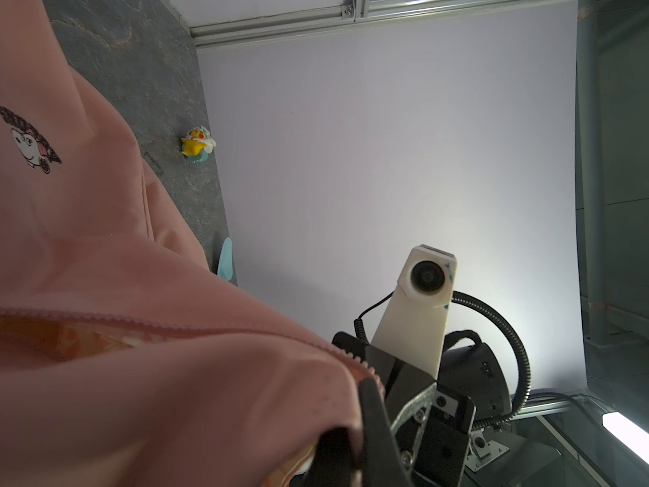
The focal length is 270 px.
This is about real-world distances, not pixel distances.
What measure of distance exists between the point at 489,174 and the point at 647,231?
2446 millimetres

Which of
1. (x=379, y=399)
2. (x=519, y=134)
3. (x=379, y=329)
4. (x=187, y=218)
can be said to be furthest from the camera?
(x=519, y=134)

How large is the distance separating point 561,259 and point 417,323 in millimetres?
784

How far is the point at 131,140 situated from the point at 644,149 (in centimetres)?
310.7

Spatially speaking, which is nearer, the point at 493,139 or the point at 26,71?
the point at 26,71

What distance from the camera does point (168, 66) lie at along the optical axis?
0.52 meters

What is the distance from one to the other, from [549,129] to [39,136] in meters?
0.94

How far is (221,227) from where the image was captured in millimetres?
645

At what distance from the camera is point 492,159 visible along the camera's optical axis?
678 mm

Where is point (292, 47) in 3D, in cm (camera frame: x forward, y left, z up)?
(67.2, 7.4, 44.8)

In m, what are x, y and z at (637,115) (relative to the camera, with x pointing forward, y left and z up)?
(1.821, -2.353, 0.896)

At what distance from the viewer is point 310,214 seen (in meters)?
0.72

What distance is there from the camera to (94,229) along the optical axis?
0.907 feet

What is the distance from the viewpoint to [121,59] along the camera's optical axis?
1.332 ft

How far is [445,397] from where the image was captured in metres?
0.18

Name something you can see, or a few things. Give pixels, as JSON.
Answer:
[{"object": "bare zipper teeth", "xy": [191, 327]}]

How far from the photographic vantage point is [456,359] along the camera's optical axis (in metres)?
0.24

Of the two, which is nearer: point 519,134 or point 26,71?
point 26,71
